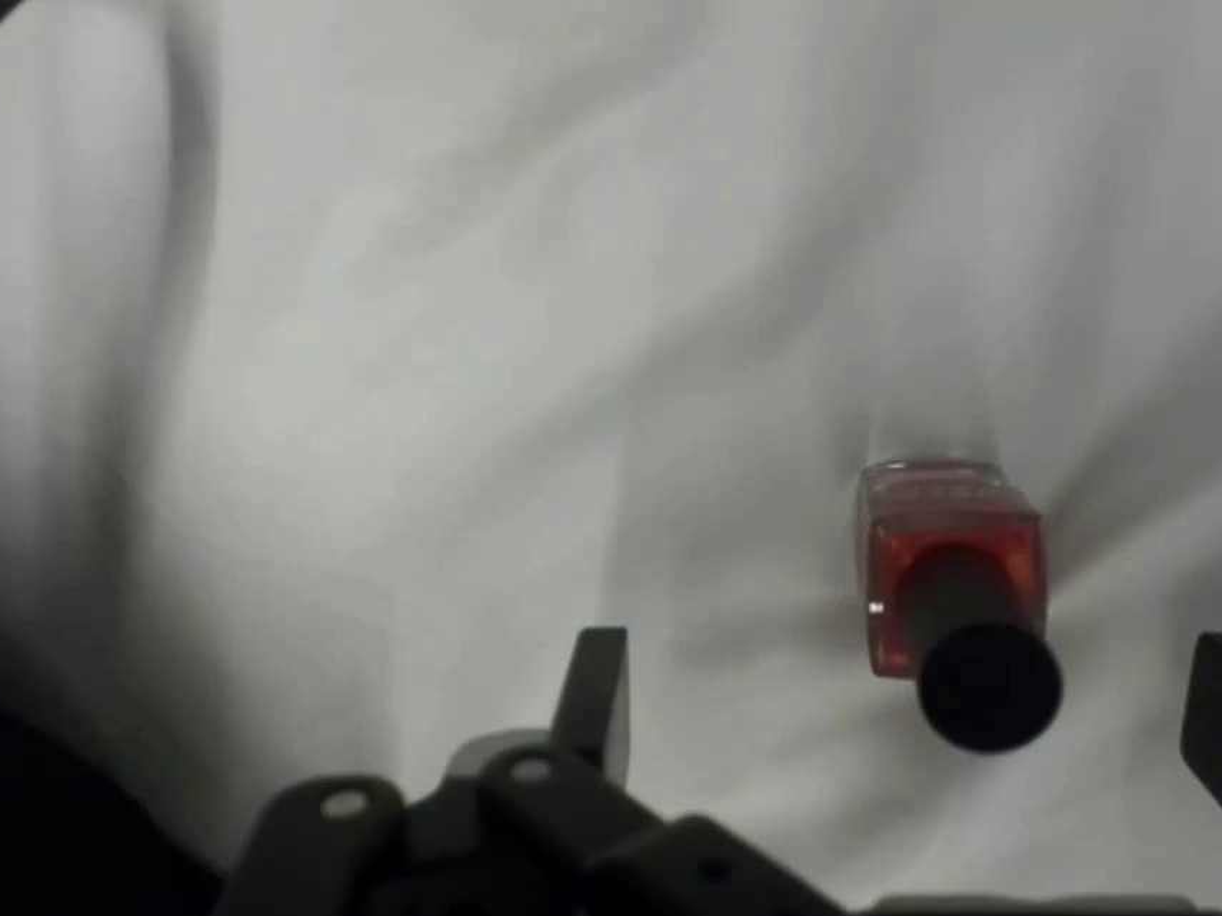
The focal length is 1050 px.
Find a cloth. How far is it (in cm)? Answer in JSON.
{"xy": [330, 395], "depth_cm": 21.1}
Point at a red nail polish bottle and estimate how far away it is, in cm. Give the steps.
Location: (954, 552)
Edge pixels: (867, 616), (1045, 591)
Size in pixels = √((1045 − 867)² + (616 − 591)²) = 180 px
Real size ≈ 2.7 cm
Distance from the camera = focal length × real size / size in pixels = 1050 × 2.7 / 180 = 15.8 cm
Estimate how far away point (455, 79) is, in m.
0.194
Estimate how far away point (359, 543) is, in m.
0.217
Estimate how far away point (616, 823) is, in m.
0.104
